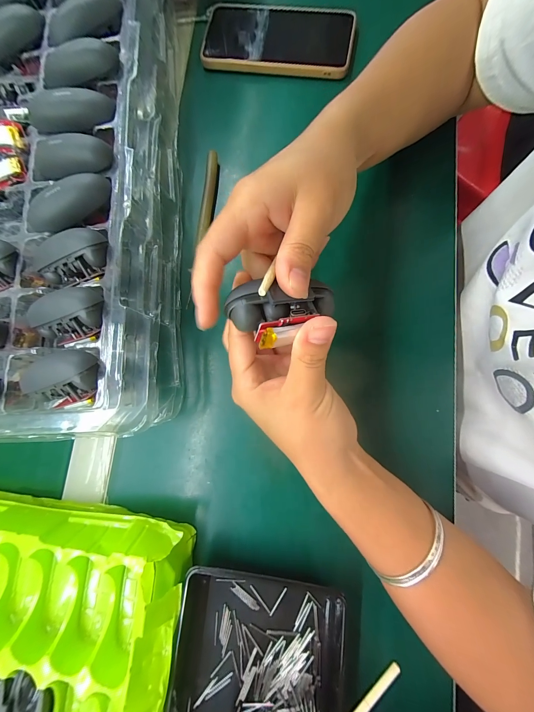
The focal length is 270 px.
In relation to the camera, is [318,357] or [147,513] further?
[147,513]

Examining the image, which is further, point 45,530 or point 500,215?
point 500,215

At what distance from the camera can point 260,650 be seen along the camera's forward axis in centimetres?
21.6

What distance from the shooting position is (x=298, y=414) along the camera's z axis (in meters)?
0.149

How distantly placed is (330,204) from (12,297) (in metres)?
0.223

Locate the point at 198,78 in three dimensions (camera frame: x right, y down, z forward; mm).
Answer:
(-81, -329, 318)

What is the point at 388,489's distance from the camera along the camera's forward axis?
0.172m

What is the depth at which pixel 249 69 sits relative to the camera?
0.300m

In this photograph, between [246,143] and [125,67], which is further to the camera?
[246,143]

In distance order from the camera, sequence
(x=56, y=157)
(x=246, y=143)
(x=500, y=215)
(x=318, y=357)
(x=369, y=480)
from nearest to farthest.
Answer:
(x=318, y=357)
(x=369, y=480)
(x=56, y=157)
(x=500, y=215)
(x=246, y=143)

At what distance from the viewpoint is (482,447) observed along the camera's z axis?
0.739 feet

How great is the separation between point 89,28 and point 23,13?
54 mm

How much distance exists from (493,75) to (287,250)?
23.0cm

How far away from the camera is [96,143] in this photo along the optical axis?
0.639 ft

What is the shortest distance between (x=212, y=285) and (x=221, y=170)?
0.741 ft

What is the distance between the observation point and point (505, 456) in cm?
20.4

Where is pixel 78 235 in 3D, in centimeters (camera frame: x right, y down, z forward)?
(-12.7, -8.2, 18.2)

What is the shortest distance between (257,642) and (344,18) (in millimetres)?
620

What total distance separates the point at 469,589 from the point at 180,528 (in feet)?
0.685

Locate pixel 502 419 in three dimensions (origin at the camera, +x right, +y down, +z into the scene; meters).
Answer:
(0.201, 0.054, 0.229)

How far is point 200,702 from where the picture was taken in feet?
0.694

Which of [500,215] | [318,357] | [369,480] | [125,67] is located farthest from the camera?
[500,215]

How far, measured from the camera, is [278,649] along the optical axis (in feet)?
0.702
